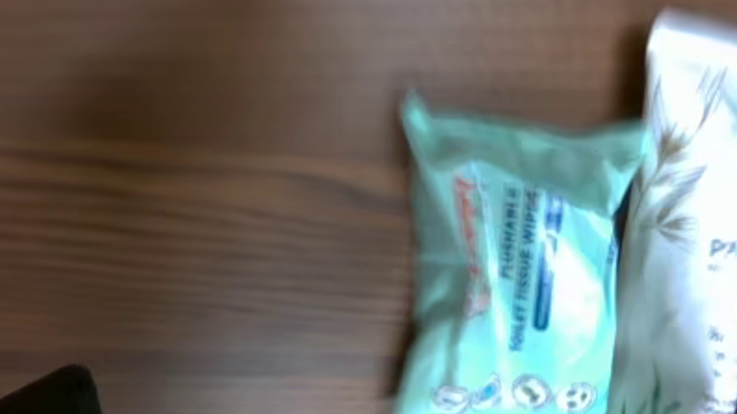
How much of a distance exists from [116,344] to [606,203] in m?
0.170

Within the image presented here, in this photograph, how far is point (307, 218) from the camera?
208 mm

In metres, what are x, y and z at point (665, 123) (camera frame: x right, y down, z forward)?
(0.095, -0.027, 0.186)

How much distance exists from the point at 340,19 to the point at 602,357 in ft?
0.462

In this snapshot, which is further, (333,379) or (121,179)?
(333,379)

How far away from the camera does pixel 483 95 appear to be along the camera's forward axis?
201 millimetres

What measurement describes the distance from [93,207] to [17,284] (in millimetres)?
37

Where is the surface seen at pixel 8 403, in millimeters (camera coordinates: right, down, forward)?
(-48, 26, 83)

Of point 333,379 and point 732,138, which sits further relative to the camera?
point 333,379

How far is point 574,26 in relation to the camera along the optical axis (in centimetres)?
19.7

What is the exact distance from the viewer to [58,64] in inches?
7.27

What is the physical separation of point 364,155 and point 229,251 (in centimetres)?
5.6

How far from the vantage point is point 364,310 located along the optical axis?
22.0cm

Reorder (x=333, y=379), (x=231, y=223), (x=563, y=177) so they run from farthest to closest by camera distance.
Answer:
1. (x=333, y=379)
2. (x=231, y=223)
3. (x=563, y=177)

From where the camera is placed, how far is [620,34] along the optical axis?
0.200 metres

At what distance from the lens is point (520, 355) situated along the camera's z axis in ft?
0.659

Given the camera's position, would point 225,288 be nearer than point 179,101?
No

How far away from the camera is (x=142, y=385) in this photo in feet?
0.720

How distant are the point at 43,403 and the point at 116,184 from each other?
12.1 cm

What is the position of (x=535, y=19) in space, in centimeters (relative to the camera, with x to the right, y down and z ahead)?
(5.6, -6.2, 19.5)

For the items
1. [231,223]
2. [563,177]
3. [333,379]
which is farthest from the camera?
[333,379]

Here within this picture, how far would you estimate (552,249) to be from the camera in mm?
183

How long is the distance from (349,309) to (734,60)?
0.155m
